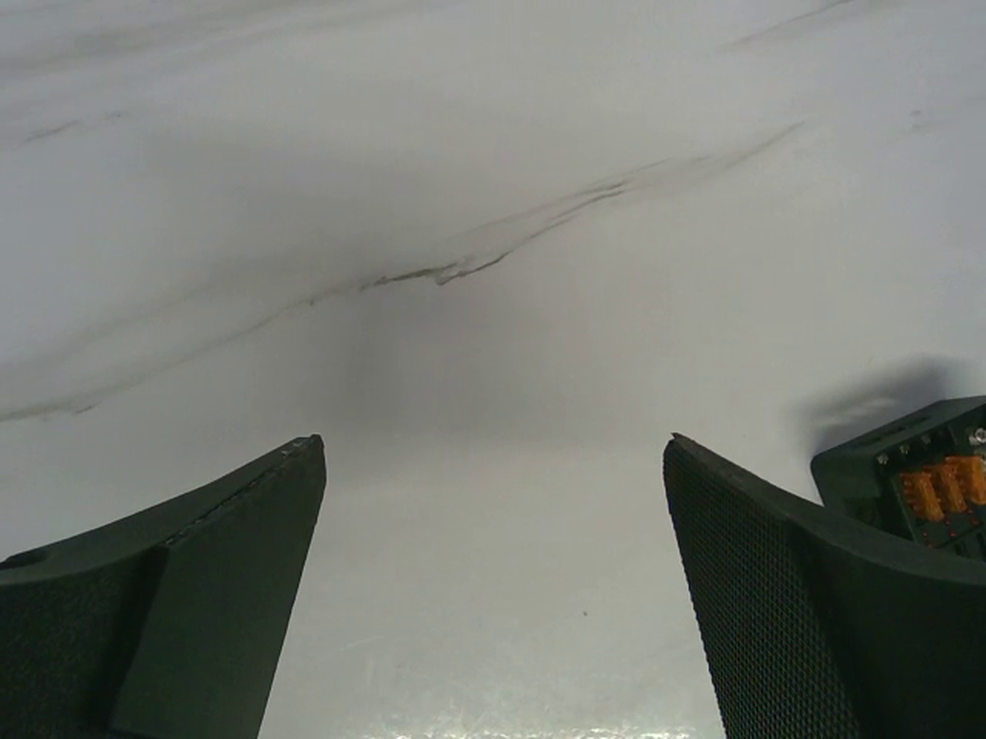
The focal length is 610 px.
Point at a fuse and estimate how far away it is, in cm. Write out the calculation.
Position in the image: (918, 485)
Opposite edges: (913, 473), (929, 520)
Size in the image = √((929 − 913)² + (520 − 473)²) = 50 px
Real size ≈ 2.0 cm
Distance from the camera = focal length × real size / size in the image = 610 × 2.0 / 50 = 24.4 cm
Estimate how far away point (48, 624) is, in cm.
6.3
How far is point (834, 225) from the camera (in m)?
0.283
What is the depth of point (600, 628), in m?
0.231
